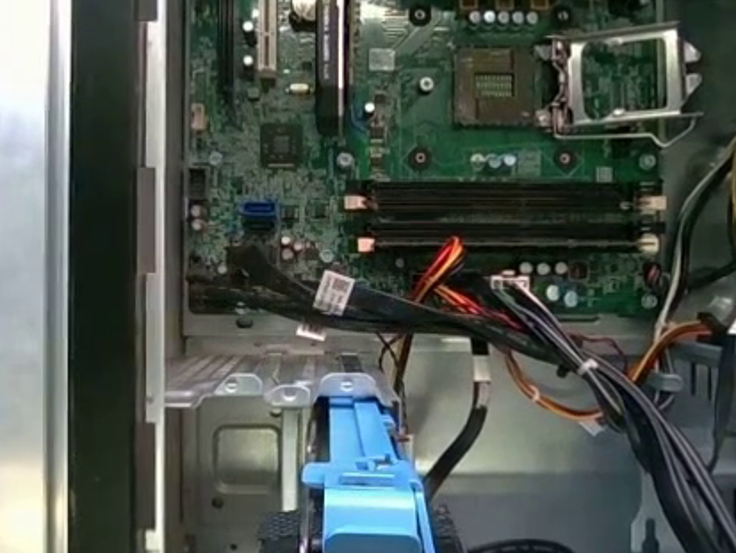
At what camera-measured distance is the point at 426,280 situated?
0.303m

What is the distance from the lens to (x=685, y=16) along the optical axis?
0.359 metres

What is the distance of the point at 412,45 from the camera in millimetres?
366

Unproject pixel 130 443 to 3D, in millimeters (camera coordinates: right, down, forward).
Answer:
(-69, 48, 202)

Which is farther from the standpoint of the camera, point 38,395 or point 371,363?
point 38,395

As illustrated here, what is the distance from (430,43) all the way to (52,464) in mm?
298

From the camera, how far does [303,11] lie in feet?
1.168

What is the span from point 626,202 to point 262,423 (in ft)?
0.718

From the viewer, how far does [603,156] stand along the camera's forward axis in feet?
1.223

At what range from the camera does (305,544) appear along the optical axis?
13.3cm

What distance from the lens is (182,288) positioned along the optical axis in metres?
0.356

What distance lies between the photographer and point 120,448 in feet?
0.656

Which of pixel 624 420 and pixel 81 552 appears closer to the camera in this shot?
pixel 81 552

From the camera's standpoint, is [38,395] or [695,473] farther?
[38,395]

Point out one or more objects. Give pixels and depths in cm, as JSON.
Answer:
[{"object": "blue carrier", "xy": [369, 511], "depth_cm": 12.8}, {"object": "grey cage floor", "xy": [232, 450], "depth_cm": 37.2}]

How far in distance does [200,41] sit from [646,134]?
0.230 metres

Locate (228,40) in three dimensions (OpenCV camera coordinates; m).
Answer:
(-0.071, -0.121, 0.355)

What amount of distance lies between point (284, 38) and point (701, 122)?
0.210 metres
